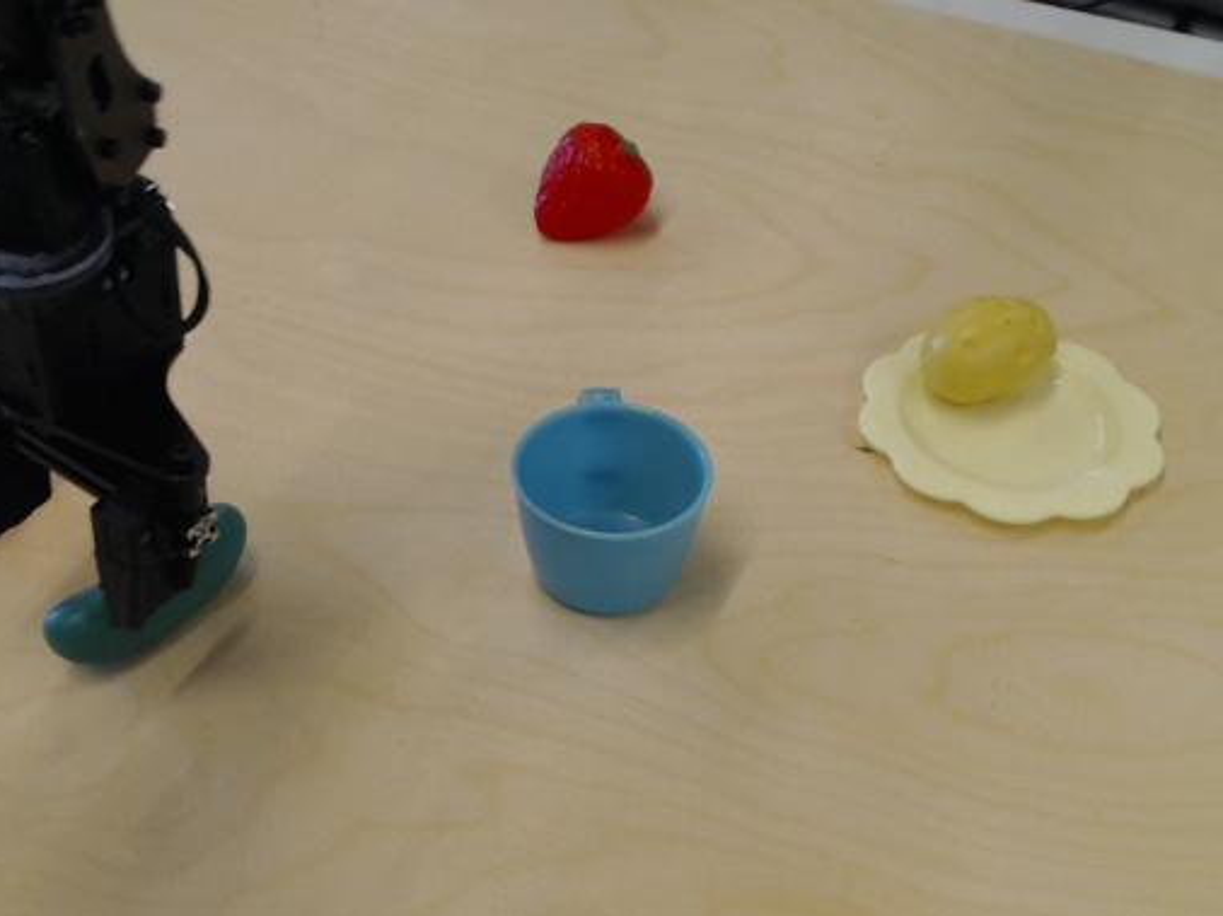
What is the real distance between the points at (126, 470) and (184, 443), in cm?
2.6
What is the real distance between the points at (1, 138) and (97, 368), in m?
0.068
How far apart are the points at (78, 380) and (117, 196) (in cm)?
4.9
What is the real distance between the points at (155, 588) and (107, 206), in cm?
11.2
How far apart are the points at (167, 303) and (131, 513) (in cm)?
5.6
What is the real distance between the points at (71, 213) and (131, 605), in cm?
10.7
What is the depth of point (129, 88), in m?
0.329
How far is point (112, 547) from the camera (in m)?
0.377
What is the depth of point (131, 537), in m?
0.369
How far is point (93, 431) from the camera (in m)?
0.365
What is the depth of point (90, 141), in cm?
31.6
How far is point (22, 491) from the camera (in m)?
0.429
